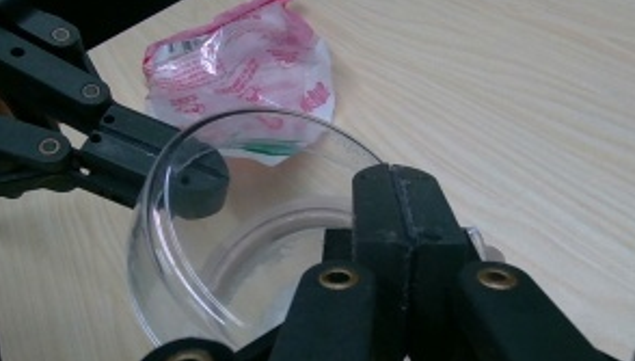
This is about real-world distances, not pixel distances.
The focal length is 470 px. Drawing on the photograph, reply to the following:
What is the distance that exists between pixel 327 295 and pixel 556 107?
274 millimetres

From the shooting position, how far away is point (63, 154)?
0.429 ft

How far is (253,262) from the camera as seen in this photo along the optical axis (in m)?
0.137

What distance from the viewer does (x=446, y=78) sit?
0.331m

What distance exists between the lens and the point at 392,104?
32.8 cm

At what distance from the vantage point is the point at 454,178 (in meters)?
0.273

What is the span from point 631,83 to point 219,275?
28.7 centimetres

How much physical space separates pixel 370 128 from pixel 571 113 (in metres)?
0.127

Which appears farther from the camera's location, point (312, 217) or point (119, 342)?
point (119, 342)

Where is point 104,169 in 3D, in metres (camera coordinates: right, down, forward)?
(-0.060, -0.003, 0.138)

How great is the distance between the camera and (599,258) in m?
0.220

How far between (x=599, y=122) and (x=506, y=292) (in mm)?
256

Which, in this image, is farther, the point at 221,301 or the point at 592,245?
the point at 592,245

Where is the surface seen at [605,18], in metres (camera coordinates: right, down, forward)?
(0.212, -0.119, 0.328)

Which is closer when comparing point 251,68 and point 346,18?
point 251,68

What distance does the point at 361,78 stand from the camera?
1.166ft

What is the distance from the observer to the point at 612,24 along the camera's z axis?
0.322 m

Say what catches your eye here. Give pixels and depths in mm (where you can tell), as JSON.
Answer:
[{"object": "bag", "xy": [242, 68], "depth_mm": 344}, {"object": "upright lid", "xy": [176, 241]}]
